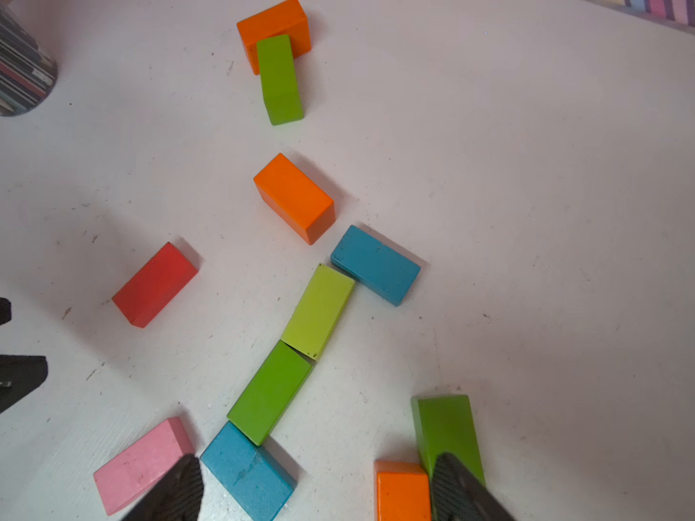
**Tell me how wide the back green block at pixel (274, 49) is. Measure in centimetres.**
2.9 centimetres.

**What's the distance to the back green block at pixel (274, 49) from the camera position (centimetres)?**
27.7 centimetres.

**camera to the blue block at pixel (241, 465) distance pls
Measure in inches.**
8.2 inches.

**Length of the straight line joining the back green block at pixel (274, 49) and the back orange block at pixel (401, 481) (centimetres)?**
31.9 centimetres.

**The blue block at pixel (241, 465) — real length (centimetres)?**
5.9 centimetres.

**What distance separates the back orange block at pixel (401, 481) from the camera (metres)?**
0.182 metres.

